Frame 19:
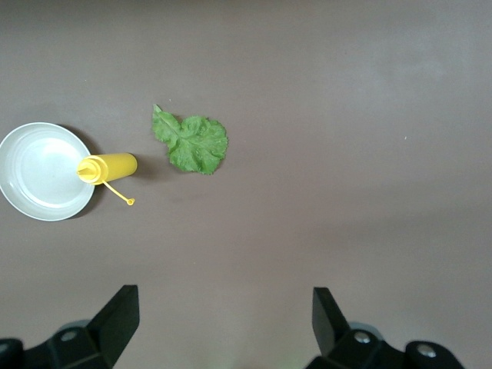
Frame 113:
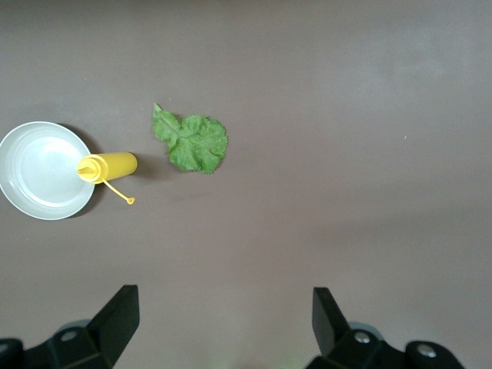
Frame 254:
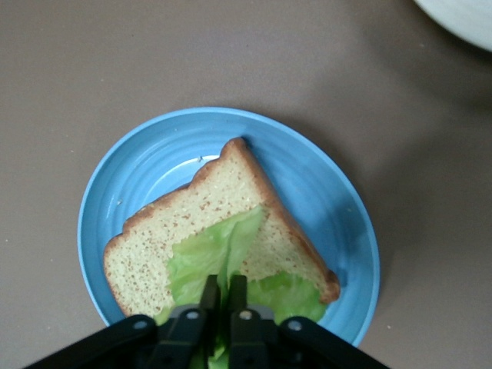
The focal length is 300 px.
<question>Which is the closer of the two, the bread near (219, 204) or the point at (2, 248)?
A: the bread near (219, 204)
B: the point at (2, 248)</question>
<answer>A</answer>
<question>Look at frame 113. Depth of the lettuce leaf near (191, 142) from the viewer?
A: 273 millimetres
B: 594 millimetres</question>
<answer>B</answer>
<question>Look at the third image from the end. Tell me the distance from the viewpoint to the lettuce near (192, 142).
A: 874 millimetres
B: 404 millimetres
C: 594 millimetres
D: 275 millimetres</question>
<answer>C</answer>
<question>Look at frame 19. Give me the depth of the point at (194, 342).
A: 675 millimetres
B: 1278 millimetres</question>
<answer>A</answer>
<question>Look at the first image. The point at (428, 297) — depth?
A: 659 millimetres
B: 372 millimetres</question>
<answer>A</answer>
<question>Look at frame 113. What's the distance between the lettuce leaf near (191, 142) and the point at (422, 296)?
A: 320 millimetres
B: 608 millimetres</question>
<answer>B</answer>
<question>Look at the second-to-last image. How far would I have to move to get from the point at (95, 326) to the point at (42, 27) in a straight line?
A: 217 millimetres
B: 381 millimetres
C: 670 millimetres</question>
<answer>C</answer>
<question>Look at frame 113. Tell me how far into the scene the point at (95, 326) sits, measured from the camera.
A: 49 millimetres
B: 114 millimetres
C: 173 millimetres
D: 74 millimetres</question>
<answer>B</answer>
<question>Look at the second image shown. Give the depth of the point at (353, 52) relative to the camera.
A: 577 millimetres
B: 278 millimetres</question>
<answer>A</answer>
